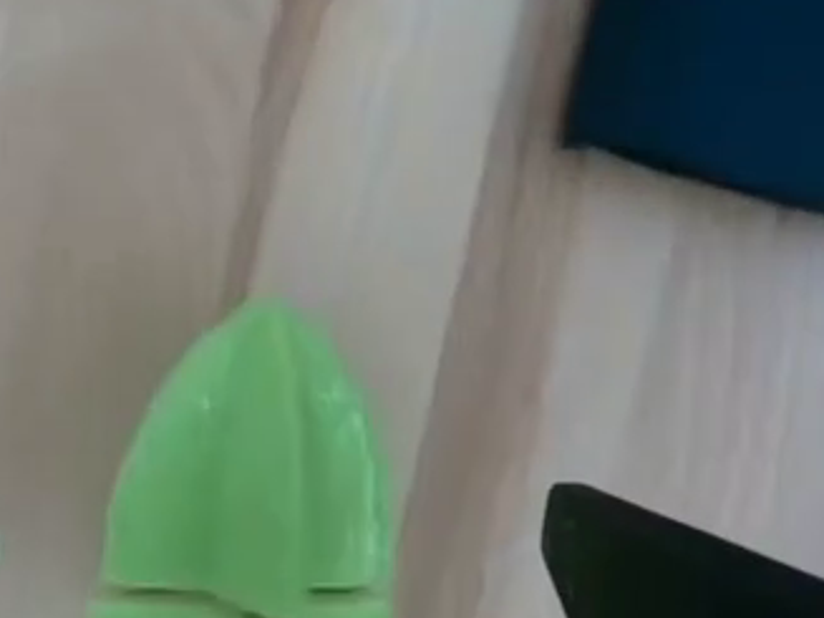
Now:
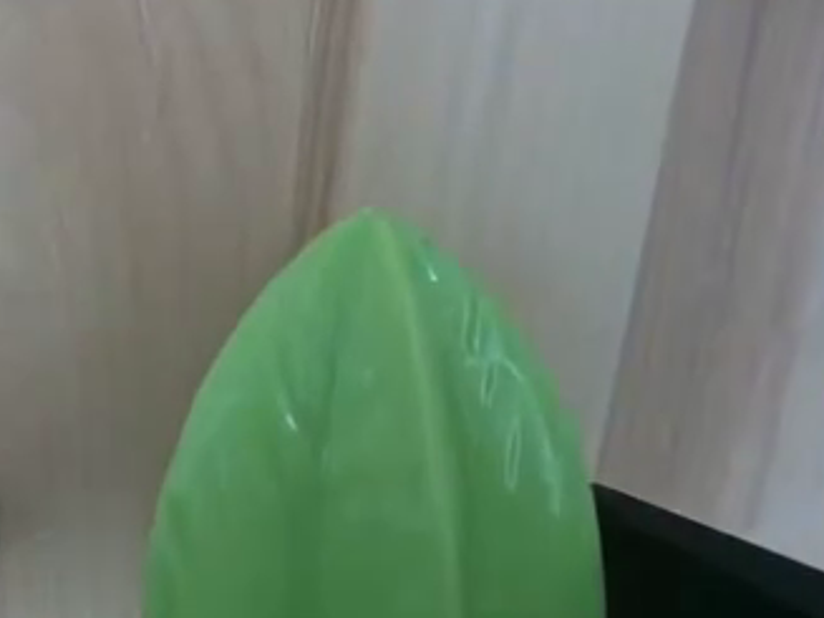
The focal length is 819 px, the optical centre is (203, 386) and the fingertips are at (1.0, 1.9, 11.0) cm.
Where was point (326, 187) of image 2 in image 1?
[243, 276]
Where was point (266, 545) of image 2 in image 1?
[179, 489]
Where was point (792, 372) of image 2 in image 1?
[538, 431]
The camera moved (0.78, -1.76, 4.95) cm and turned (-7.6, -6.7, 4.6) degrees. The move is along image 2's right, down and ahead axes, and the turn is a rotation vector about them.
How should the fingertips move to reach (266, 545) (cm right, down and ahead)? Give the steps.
Same point in image 1: (179, 489)
Lens distortion: small
Corrected for the turn = (179, 489) rotated by (7.6, 6.7, -4.6) degrees = (279, 378)
Shift in y = 378 - 545 = -167 px
Pixels from centre = 378 - 386 = -8 px
Depth = (focal length * move down - pixels from centre * move ahead) / shift = (819 * (-1.76) - (-8) * 4.95) / (-167) = (-1441.44 - (-39.6)) / (-167) = -1401.84 / (-167) = 8.4 cm
Right of the camera = (x - centre x) * depth / focal length = (266 - 203) * 8.4 / 819 = 0.6 cm
Down from the camera = (y - centre y) * depth / focal length = (545 - 386) * 8.4 / 819 = 1.6 cm
From the fingertips = (right, down, depth) - fingertips = (0.6, 1.6, 8.4) - (1.0, 1.9, 11.0) = (-0.4, -0.3, -2.6) cm
If I closed now, would that point be between the fingertips? maybe
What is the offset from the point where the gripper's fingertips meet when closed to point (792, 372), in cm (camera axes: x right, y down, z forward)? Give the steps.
Same point in image 1: (538, 431)
Lens distortion: small
Corrected for the turn = (538, 431) rotated by (7.6, 6.7, -4.6) degrees = (656, 289)
Shift in x = 656 - 792 = -136 px
Pixels from centre = 656 - 203 = 453 px
Depth = (focal length * move right - pixels from centre * move ahead) / shift = (819 * 0.78 - 453 * 4.95) / (-136) = (638.82 - 2242.35) / (-136) = -1603.53 / (-136) = 11.8 cm
Right of the camera = (x - centre x) * depth / focal length = (792 - 203) * 11.8 / 819 = 8.5 cm
Down from the camera = (y - centre y) * depth / focal length = (372 - 386) * 11.8 / 819 = -0.2 cm
From the fingertips = (right, down, depth) - fingertips = (8.5, -0.2, 11.8) - (1.0, 1.9, 11.0) = (7.5, -2.1, 0.8) cm
If I closed now, would that point be between the fingertips? no
